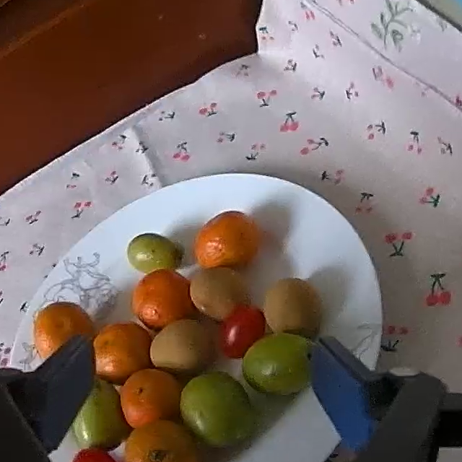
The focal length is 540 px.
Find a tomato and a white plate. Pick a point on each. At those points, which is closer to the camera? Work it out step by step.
Tomato: pixel (242, 329), depth ≈ 23.3 cm
White plate: pixel (310, 241), depth ≈ 26.3 cm
Depths: 23.3 < 26.3
Closer to the camera: tomato
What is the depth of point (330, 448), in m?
0.189
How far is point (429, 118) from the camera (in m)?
0.250
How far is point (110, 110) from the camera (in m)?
0.404
